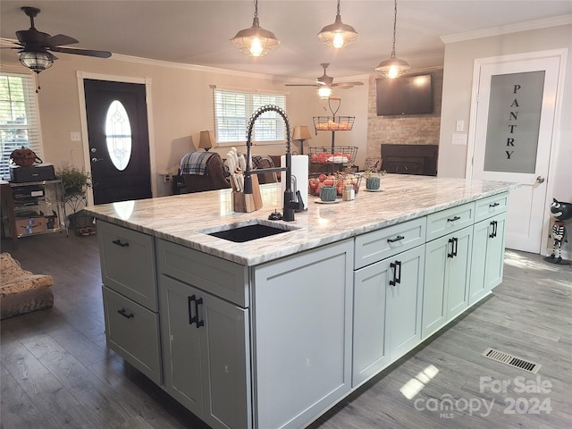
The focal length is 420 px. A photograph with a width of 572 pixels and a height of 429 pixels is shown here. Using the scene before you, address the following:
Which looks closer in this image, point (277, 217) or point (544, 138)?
point (277, 217)

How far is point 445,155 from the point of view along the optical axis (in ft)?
17.3

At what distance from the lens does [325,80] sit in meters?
6.12

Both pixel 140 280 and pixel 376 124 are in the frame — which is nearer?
pixel 140 280

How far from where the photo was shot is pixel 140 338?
2.09 m

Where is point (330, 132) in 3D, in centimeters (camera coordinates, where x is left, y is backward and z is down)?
(-102, -957, -188)

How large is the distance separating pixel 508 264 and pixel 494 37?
251cm

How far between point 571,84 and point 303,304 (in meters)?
4.13

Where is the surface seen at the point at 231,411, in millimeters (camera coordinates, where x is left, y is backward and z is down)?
(212, -1629, 772)

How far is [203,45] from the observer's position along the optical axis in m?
5.46

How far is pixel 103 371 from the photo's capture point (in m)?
2.31

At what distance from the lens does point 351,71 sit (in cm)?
781

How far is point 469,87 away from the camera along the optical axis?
4922mm

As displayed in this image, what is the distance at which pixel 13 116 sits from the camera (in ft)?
17.6

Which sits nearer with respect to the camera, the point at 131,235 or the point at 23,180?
the point at 131,235

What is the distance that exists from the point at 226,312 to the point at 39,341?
5.94ft

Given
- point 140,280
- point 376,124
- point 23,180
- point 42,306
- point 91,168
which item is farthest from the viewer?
point 376,124

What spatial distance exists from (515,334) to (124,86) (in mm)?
5988

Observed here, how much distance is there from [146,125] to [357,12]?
13.0 feet

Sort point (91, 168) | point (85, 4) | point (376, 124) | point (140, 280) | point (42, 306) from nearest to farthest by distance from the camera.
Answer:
1. point (140, 280)
2. point (42, 306)
3. point (85, 4)
4. point (91, 168)
5. point (376, 124)

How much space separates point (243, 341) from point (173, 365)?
578 millimetres

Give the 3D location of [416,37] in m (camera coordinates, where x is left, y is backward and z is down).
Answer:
(-1.60, -5.08, -2.17)

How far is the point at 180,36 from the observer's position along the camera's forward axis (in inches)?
196
